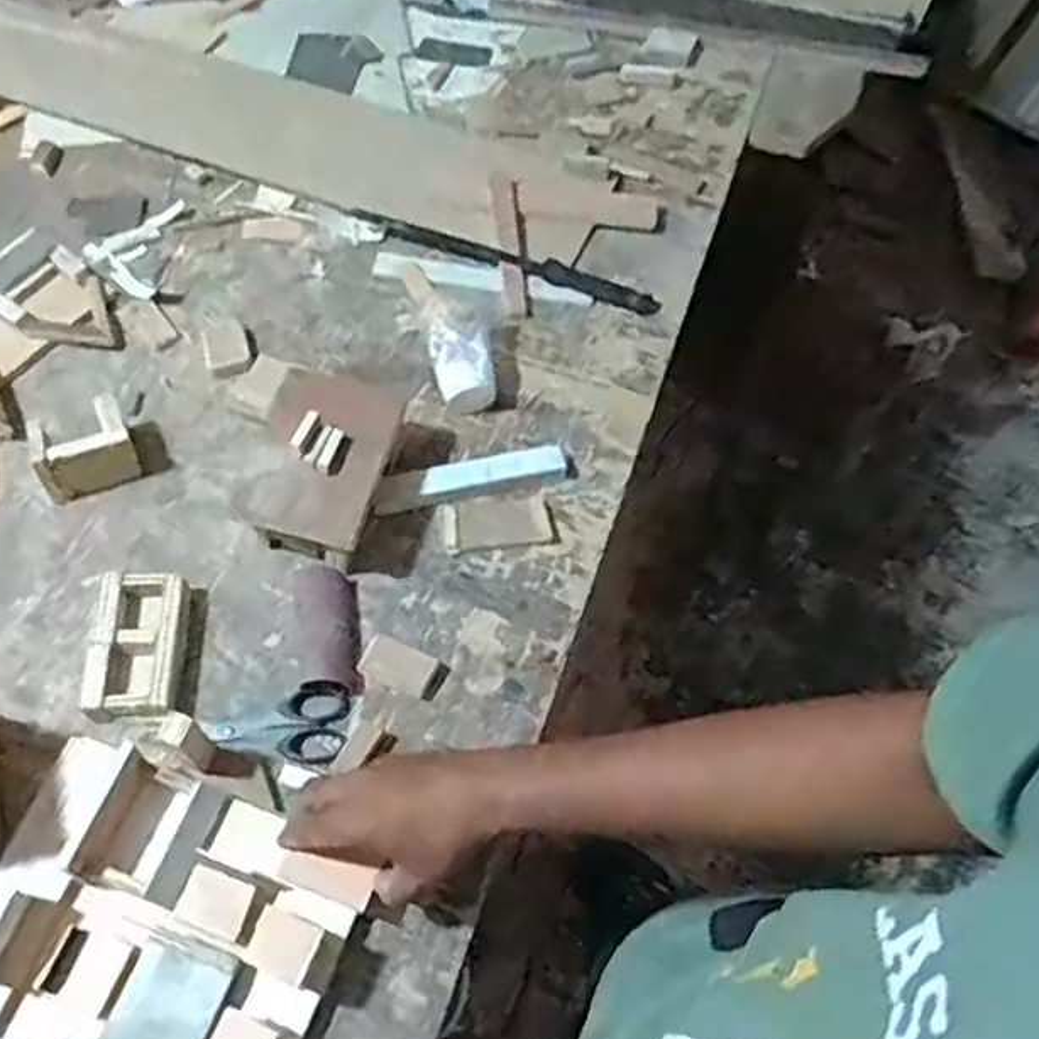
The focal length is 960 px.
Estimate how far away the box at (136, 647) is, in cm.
73.7
